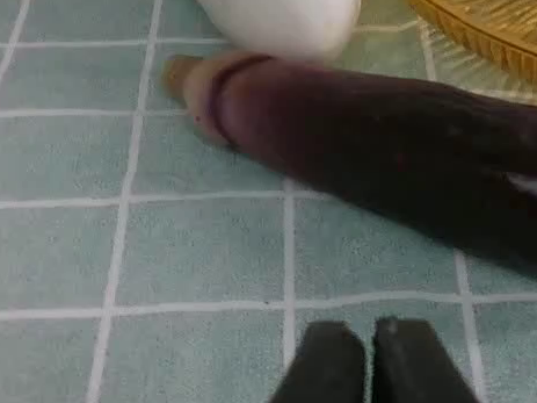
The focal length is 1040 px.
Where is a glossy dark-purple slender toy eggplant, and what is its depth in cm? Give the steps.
Location: (524, 185)
Edge pixels: (402, 224), (448, 86)
Apparent span = √((448 − 402)² + (224 − 86)²) = 145 px
Physical span ≈ 3.8 cm
Distance from the camera = focal length × physical span / apparent span = 1040 × 3.8 / 145 = 27.3 cm
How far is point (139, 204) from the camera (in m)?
0.29
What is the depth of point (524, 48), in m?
0.30
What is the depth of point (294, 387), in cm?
9.8
